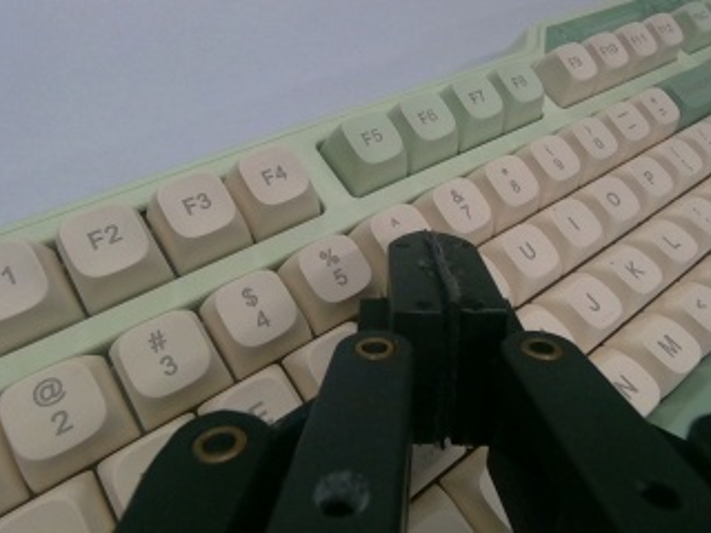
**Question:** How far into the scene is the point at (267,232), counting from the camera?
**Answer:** 0.114 m

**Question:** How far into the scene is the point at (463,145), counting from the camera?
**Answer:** 0.139 m

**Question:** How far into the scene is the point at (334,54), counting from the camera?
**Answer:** 0.204 m

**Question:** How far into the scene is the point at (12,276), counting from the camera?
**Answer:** 0.091 m

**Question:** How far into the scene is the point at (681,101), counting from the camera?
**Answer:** 0.163 m

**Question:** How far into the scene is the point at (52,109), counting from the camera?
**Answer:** 0.164 m

